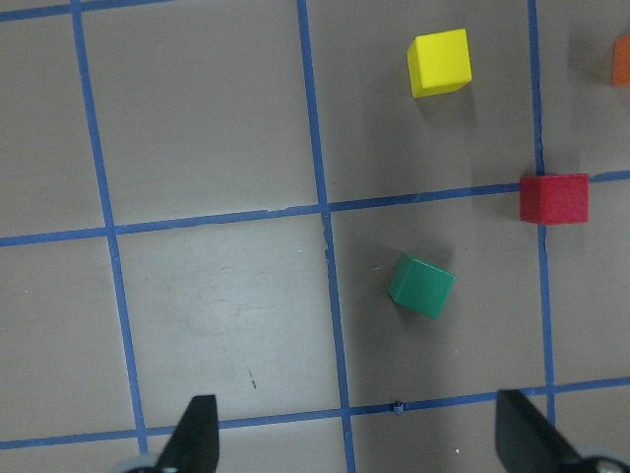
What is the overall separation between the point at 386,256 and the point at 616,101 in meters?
0.301

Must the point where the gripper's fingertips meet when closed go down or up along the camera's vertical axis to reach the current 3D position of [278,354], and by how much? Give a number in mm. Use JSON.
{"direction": "down", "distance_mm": 75}

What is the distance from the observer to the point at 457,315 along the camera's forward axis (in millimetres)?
520

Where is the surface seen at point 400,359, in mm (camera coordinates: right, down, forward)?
(95, 139, 525)

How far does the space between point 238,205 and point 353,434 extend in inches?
11.69

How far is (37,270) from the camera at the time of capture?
51.0cm

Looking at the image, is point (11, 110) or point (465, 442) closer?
point (11, 110)

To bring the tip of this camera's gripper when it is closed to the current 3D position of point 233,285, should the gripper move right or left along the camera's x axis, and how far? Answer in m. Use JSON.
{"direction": "left", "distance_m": 0.107}

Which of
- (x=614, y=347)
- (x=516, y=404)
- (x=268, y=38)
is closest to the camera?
(x=516, y=404)

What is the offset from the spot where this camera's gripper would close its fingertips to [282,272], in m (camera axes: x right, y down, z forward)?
(-0.052, -0.019, 0.352)

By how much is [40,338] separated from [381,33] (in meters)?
0.507

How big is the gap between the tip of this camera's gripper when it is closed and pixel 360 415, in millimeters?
403

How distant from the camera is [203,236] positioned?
50.7 cm

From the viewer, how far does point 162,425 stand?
532mm

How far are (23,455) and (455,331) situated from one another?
0.526 m

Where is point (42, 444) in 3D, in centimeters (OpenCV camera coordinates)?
(-32.3, 24.3, 53.3)

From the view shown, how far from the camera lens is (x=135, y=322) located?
518 mm

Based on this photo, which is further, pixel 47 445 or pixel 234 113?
pixel 47 445

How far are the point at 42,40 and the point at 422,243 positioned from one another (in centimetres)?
46.4

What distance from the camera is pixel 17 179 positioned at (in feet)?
1.636

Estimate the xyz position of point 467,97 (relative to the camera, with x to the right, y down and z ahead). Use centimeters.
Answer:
(16.1, -15.2, 49.3)

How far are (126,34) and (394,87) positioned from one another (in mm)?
290

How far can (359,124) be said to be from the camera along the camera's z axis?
495 mm

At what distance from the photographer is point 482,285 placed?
1.693ft

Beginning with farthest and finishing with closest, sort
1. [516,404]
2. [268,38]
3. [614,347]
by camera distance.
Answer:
[614,347]
[268,38]
[516,404]

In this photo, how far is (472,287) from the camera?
1.694 feet

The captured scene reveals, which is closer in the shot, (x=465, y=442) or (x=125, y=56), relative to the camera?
(x=125, y=56)
